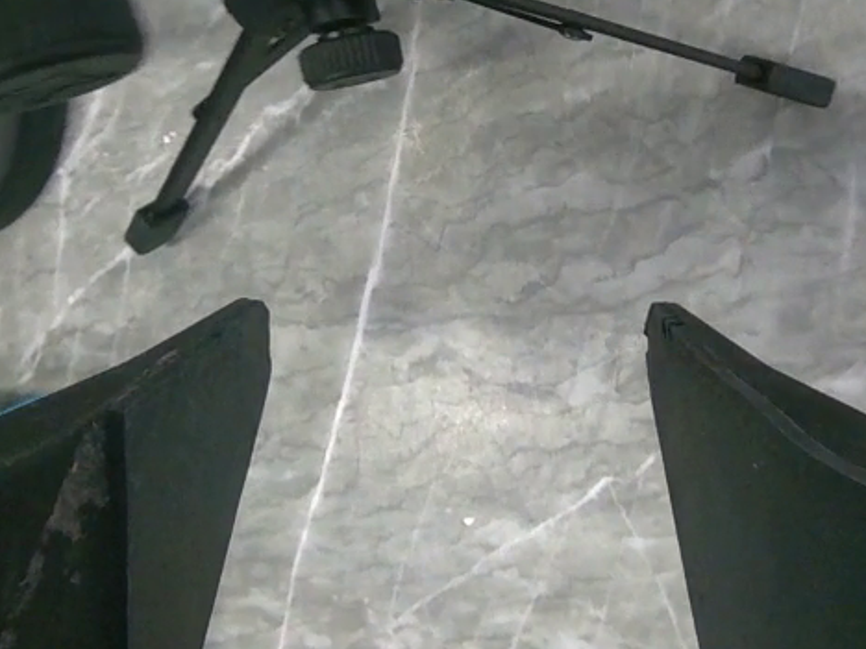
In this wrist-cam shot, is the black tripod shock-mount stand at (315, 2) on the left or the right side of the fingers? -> left
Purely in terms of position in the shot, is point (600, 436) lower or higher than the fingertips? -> lower
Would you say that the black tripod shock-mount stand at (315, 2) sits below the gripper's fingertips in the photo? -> no
